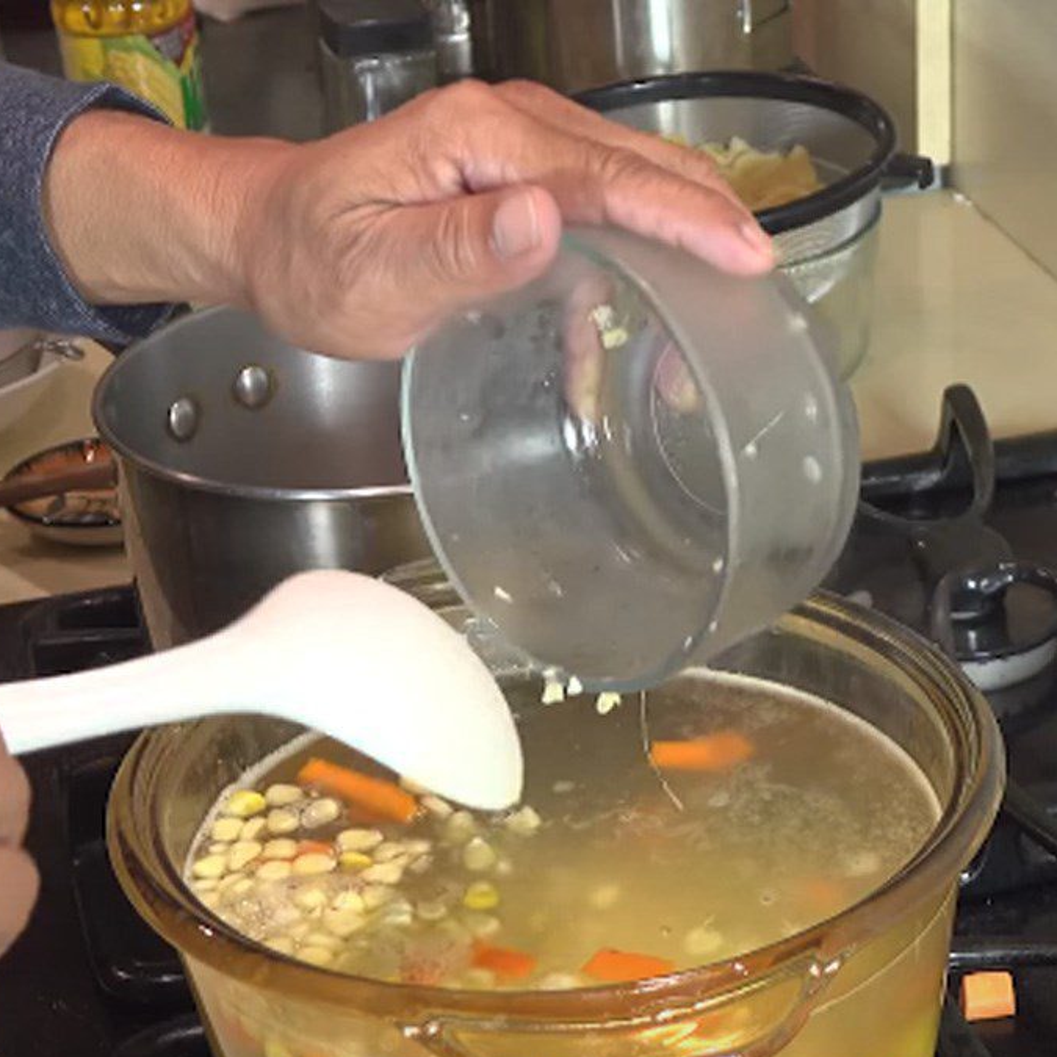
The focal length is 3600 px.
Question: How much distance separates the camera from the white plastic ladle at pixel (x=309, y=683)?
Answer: 0.941 m.

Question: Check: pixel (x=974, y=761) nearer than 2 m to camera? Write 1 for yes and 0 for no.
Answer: 1

